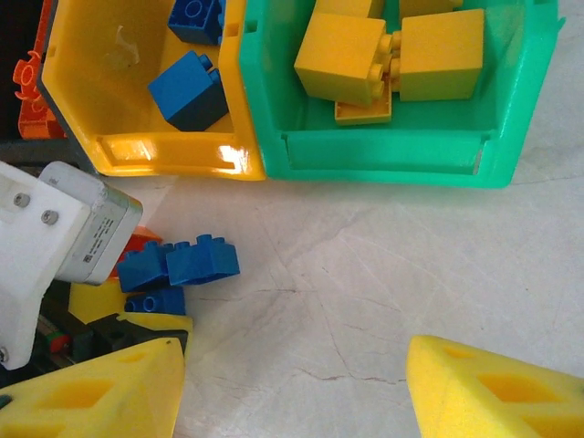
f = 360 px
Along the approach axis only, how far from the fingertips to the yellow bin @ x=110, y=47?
184 millimeters
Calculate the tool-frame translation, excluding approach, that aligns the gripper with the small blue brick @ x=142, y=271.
Left by 91 millimeters, down by 52 millimeters
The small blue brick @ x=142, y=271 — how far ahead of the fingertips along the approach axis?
114 millimeters
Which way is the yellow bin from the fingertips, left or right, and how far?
Left by 116 millimeters
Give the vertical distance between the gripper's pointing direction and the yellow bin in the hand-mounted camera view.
Up by 71 millimeters
